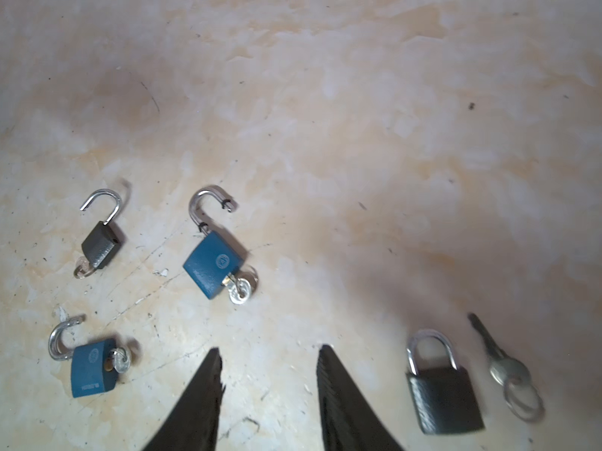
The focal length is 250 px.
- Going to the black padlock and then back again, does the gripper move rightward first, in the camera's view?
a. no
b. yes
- b
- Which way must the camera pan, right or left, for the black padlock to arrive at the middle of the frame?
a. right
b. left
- a
